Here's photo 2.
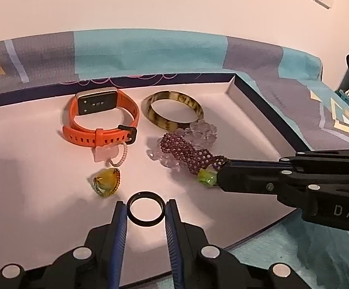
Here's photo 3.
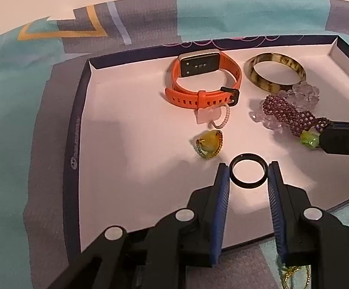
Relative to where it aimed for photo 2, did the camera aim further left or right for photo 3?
left
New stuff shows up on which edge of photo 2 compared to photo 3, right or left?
right
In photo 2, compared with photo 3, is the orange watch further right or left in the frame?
left
